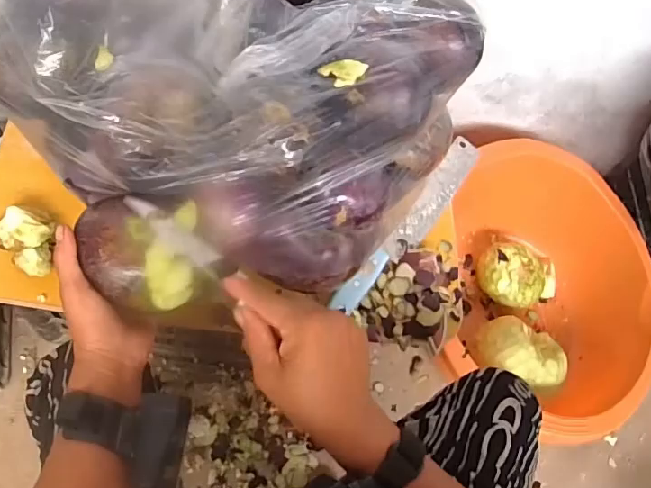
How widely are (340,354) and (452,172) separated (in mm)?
449

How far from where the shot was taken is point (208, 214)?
451 millimetres

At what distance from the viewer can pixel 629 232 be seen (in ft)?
3.135

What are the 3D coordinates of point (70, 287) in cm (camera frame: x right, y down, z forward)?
(-18.5, 3.3, 37.4)

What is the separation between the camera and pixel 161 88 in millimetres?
403

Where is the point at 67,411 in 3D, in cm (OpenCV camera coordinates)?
(-17.5, 12.0, 34.3)

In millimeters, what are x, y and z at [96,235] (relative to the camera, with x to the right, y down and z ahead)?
(-165, -6, 379)

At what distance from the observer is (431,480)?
351 mm

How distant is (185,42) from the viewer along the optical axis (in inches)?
16.91

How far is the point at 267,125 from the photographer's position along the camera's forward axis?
415 millimetres

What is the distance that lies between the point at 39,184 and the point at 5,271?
122 mm

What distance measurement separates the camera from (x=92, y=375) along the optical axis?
368 mm

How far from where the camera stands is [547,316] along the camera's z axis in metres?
1.057

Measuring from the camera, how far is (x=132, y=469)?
13.79 inches
